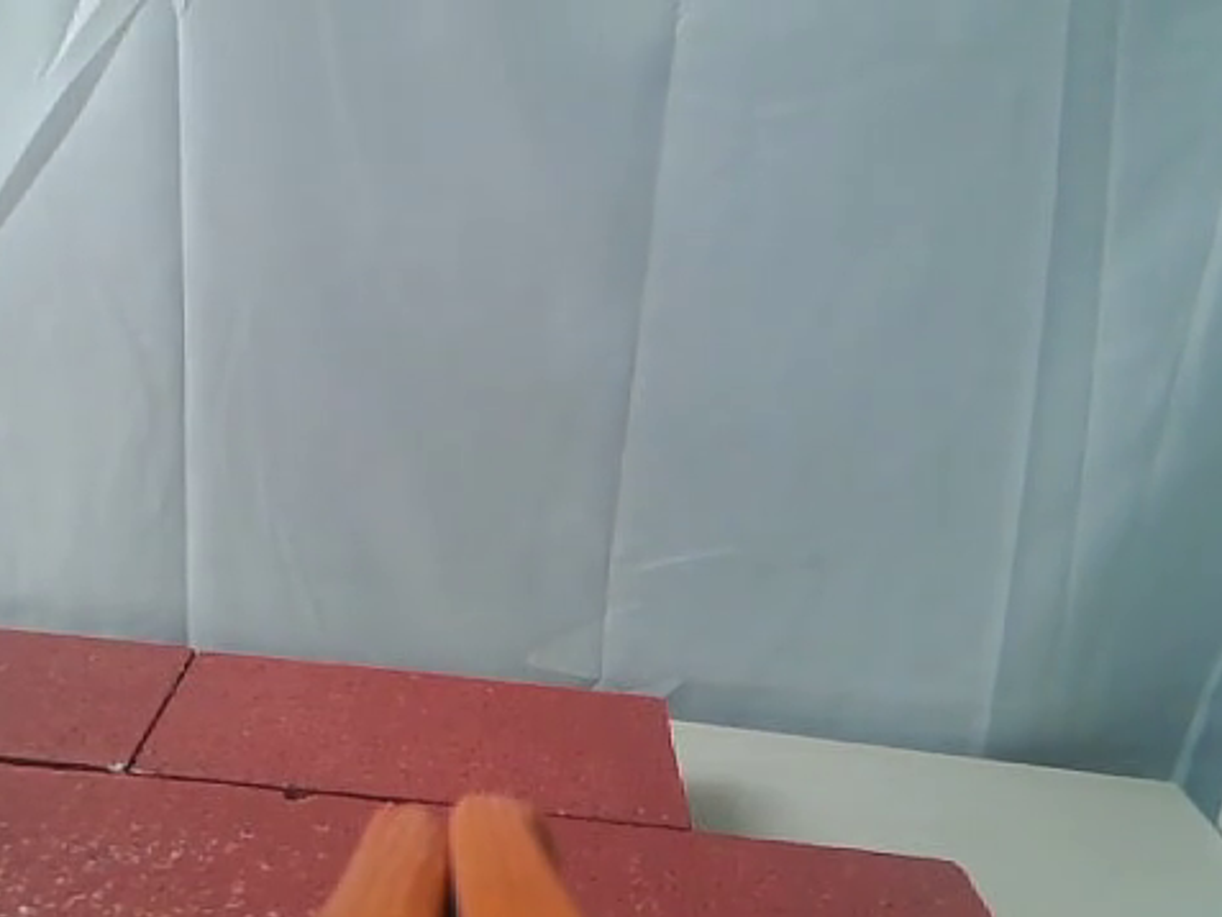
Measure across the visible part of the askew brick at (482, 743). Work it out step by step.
Actual span ≈ 23.1 cm
Edge pixels: (167, 711), (674, 763)
Span in pixels = √((674 - 167)² + (763 - 711)²) = 510 px
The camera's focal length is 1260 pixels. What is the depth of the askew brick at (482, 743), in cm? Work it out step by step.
Distance from the camera = focal length · actual span / span in pixels = 1260 · 23.1 / 510 = 57.1 cm
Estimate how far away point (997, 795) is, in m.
0.67
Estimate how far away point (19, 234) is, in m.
0.69
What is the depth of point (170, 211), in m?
0.68
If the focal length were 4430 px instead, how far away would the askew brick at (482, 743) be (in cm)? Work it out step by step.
Distance from the camera = focal length · actual span / span in pixels = 4430 · 23.1 / 510 = 200.7 cm
